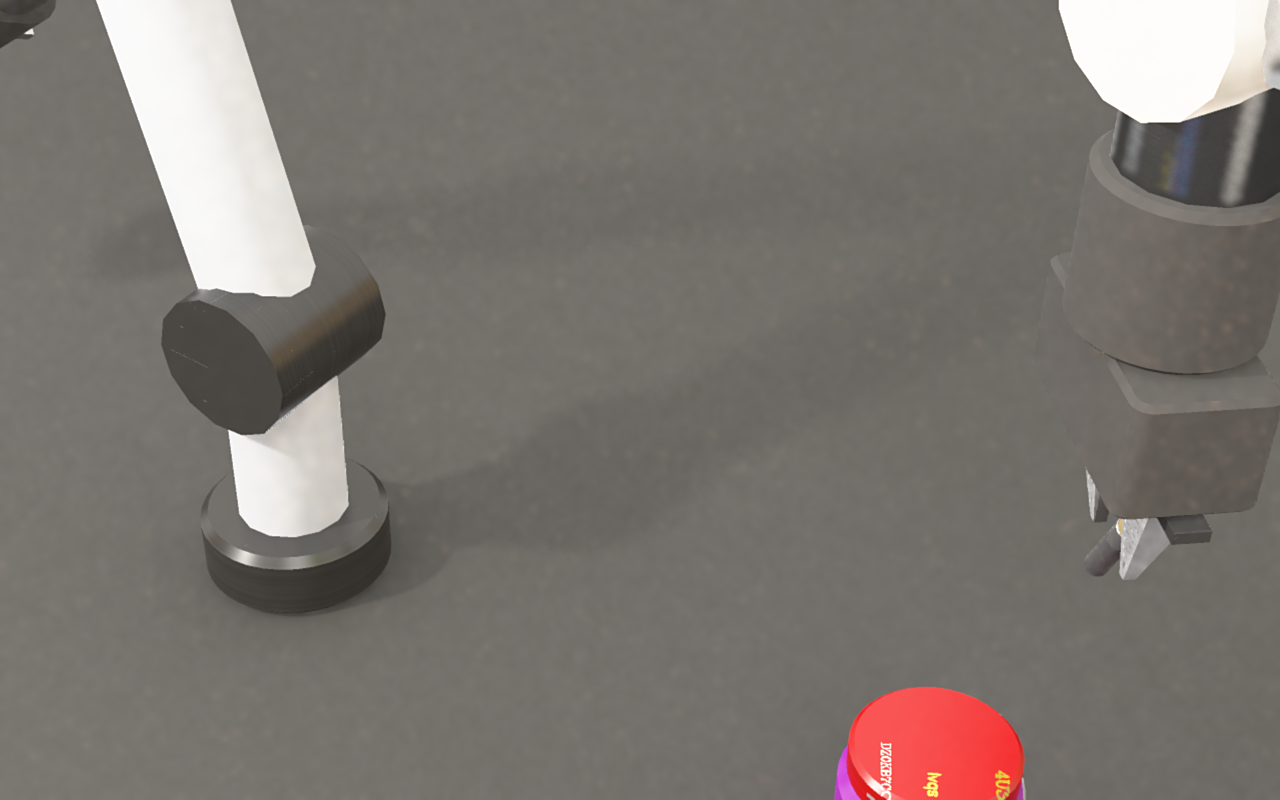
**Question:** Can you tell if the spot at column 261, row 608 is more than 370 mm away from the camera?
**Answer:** Yes

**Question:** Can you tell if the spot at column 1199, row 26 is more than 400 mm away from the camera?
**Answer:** Yes

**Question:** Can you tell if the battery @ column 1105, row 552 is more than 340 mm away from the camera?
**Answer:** Yes

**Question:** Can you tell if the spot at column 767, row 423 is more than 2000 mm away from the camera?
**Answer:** No

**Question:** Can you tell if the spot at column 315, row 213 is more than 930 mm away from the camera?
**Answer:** Yes

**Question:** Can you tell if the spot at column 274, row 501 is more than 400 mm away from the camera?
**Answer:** Yes

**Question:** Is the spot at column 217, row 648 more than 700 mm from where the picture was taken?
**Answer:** Yes

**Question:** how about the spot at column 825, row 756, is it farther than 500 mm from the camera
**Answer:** Yes

